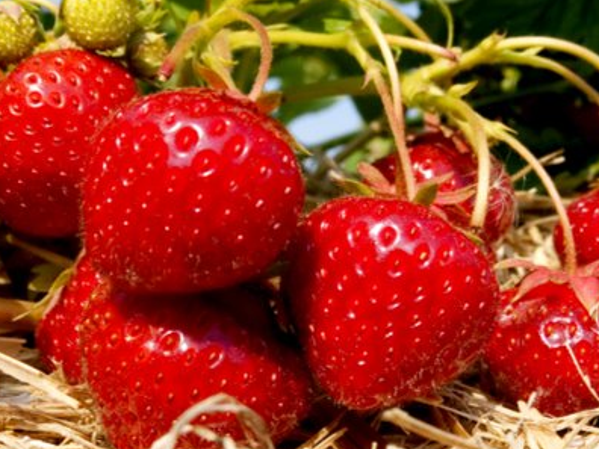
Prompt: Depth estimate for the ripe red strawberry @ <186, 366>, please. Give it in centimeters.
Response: approximately 27 centimeters

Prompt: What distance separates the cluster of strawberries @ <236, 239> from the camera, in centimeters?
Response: approximately 26 centimeters

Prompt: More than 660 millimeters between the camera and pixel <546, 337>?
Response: no

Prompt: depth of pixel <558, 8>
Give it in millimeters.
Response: approximately 419 millimeters

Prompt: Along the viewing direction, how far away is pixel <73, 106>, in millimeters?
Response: approximately 291 millimeters

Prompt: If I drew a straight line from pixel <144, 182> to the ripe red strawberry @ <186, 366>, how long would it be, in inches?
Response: approximately 1 inch

